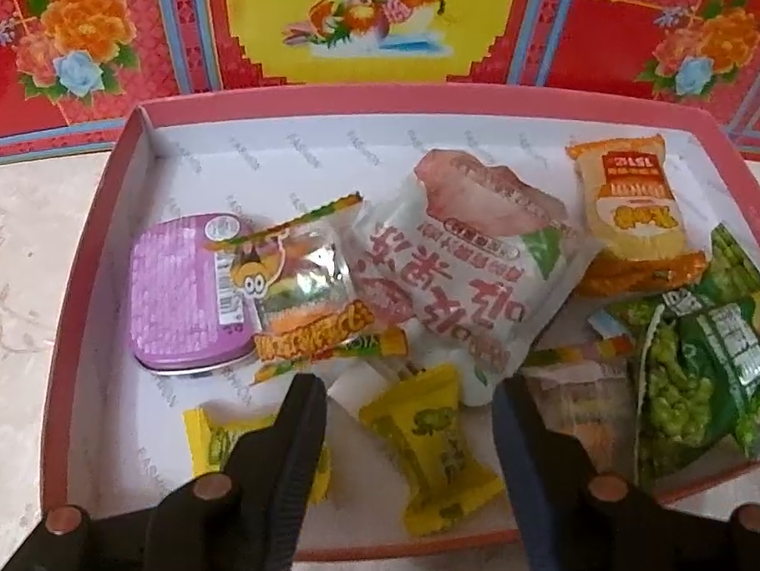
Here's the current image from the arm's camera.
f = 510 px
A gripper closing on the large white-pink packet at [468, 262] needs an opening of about 6.7 centimetres.
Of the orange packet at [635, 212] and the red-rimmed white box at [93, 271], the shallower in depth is the red-rimmed white box.
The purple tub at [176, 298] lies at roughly 15.6 centimetres from the camera.
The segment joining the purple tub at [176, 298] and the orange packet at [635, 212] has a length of 16.6 centimetres.
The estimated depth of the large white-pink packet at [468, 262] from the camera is 16.1 centimetres.
